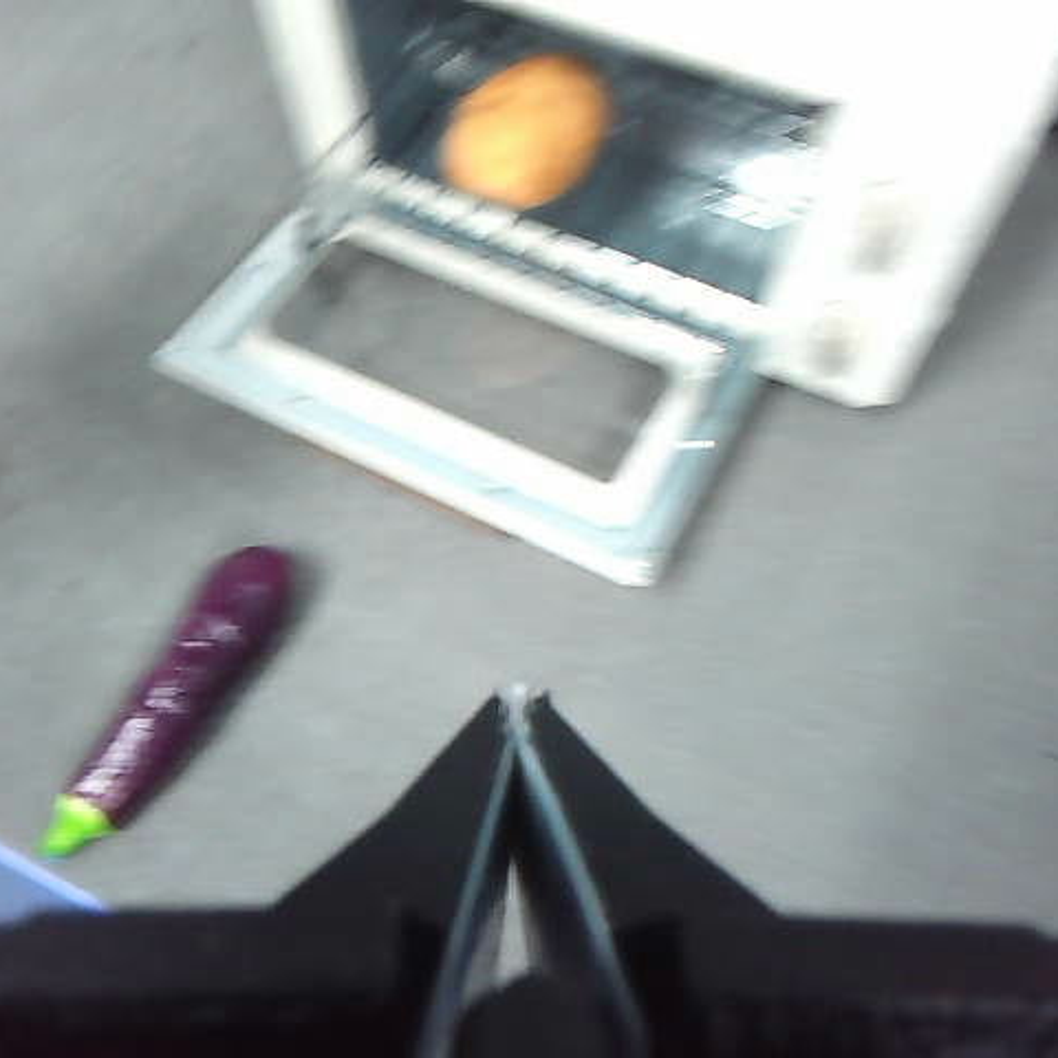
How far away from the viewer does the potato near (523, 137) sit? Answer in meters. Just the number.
0.495
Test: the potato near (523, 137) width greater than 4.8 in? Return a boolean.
False
